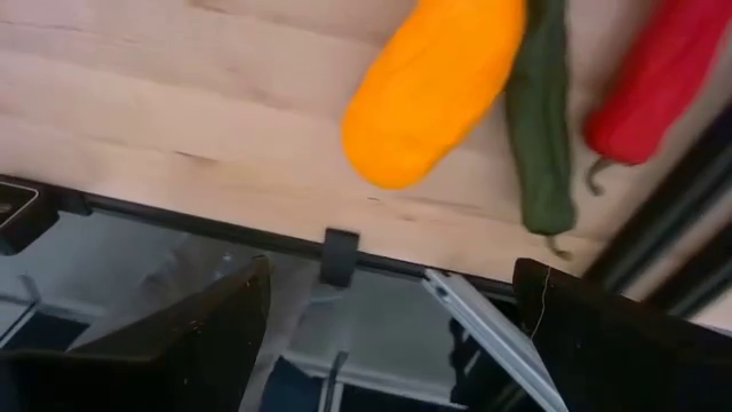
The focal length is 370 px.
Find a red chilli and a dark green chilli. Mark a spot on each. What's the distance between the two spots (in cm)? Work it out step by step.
Red chilli: pixel (657, 79), depth ≈ 15.5 cm
Dark green chilli: pixel (543, 126), depth ≈ 17.5 cm
Difference in the image plane ≈ 4.1 cm
Depth difference = 17.5 - 15.5 = 2.0 cm
Straight-line distance = sqrt(difference in the image plane^2 + depth difference^2) = sqrt(4.1^2 + 2.0^2) = 4.6 cm
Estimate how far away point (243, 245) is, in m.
0.293
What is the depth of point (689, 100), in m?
0.157
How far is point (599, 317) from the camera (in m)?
0.073
